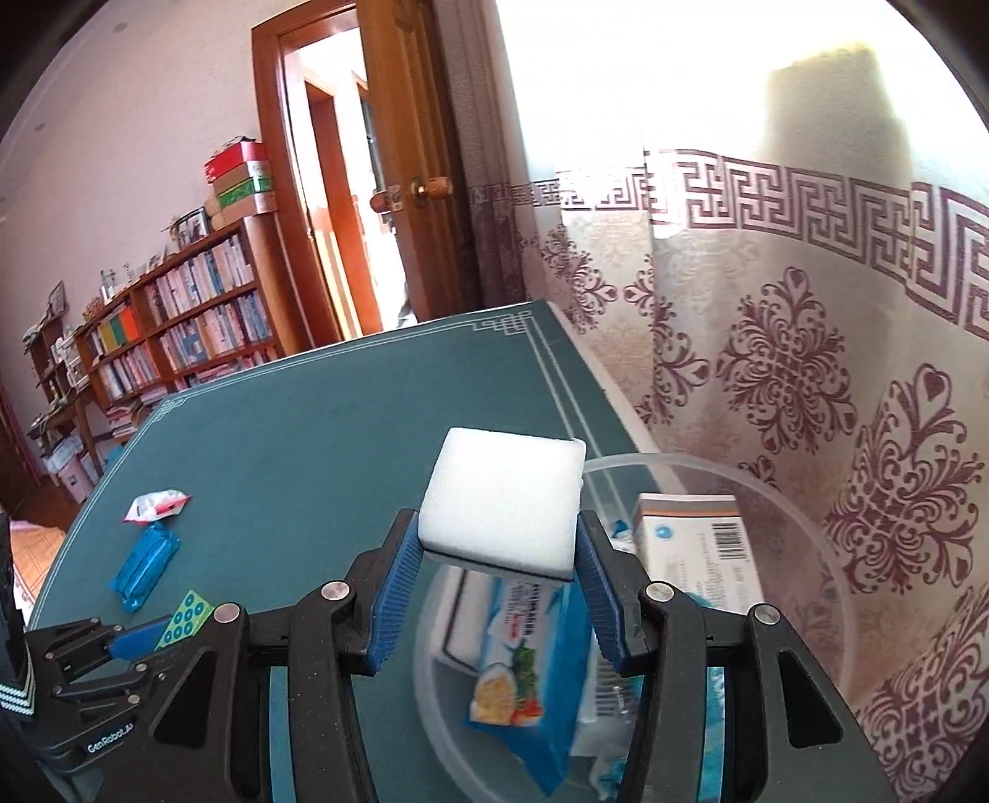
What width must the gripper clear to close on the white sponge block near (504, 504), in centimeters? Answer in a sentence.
From the image, the width of the white sponge block near (504, 504) is estimated at 4.9 centimeters.

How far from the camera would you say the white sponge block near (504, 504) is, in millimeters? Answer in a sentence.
From the lens, the white sponge block near (504, 504) is about 112 millimeters away.

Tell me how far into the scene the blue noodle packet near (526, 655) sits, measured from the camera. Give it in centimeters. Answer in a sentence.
The estimated depth of the blue noodle packet near (526, 655) from the camera is 12.0 centimeters.

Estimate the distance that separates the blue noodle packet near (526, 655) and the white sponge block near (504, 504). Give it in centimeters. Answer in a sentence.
The real-world distance between the blue noodle packet near (526, 655) and the white sponge block near (504, 504) is approximately 6.2 centimeters.

